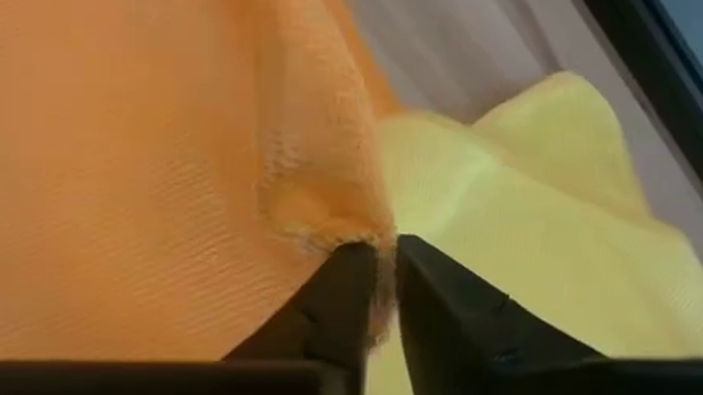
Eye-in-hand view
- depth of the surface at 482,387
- 6.4 cm
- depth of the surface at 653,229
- 22.9 cm
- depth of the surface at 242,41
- 16.5 cm
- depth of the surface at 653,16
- 25.2 cm
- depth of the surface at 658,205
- 26.0 cm
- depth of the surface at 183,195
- 15.7 cm
